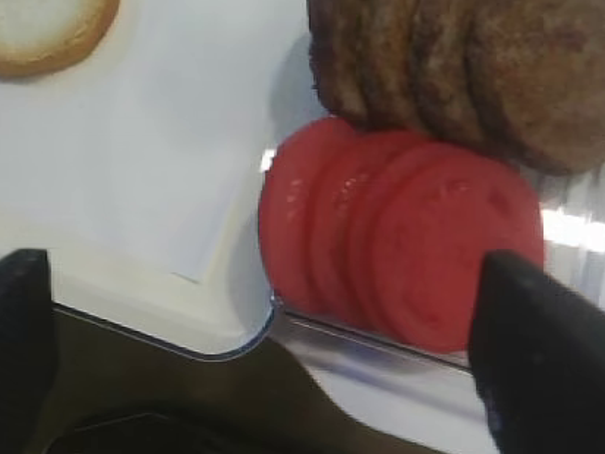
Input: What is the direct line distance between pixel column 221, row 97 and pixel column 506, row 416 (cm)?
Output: 27.8 cm
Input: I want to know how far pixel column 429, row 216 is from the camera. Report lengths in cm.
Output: 28.5 cm
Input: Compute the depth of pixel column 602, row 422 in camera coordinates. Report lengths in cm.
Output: 8.4 cm
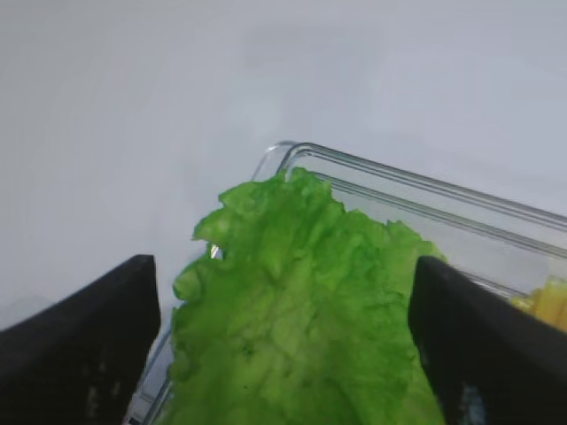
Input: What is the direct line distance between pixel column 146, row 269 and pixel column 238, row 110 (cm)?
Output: 19.2 cm
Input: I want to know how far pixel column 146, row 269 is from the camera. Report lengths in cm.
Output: 11.1 cm
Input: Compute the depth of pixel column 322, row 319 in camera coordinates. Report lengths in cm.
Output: 17.0 cm
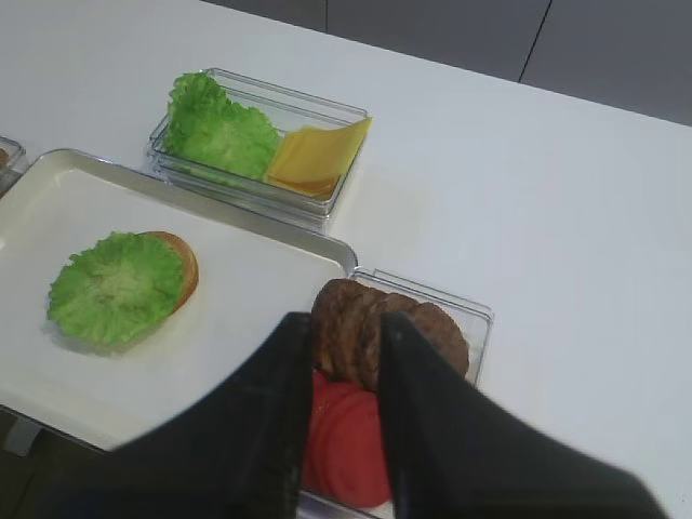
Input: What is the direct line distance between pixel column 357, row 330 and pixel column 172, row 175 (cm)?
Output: 25.7 cm
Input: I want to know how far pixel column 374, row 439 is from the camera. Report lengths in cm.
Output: 41.1 cm
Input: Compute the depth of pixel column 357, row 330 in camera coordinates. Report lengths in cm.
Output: 43.3 cm
